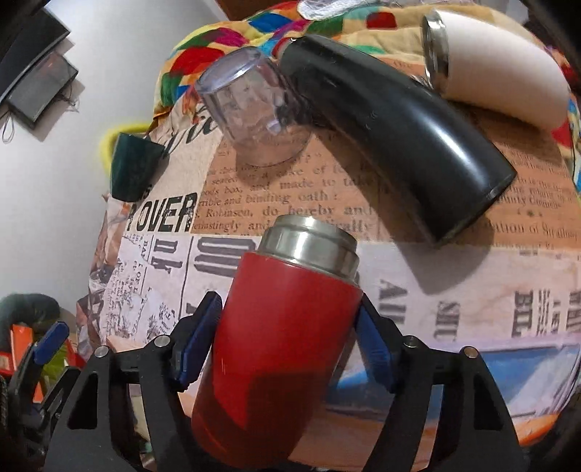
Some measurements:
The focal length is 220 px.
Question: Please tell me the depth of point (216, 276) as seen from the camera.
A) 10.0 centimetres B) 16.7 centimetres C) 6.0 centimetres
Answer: B

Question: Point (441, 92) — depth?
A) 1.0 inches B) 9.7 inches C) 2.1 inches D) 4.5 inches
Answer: D

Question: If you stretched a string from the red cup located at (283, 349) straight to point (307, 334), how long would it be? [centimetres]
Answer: 1.1 centimetres

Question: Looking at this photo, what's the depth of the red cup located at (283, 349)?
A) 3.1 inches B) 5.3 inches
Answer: A

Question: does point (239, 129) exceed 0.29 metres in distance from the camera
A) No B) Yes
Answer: A

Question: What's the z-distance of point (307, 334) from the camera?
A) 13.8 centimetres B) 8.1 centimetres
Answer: B

